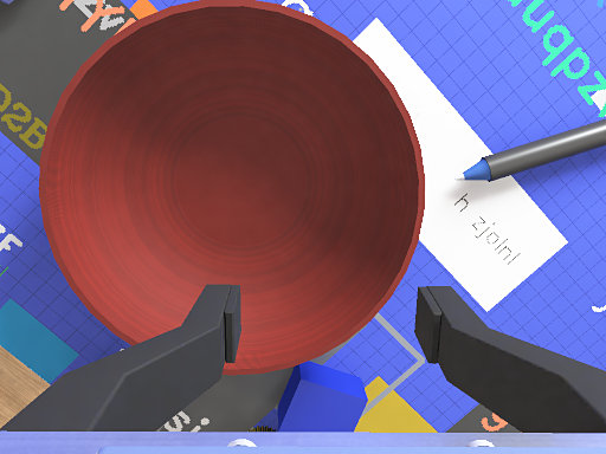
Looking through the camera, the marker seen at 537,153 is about 28 centimetres away.
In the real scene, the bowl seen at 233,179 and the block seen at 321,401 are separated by 13 centimetres, point to point.
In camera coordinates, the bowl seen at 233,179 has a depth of 29 centimetres.
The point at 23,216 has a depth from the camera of 29 centimetres.
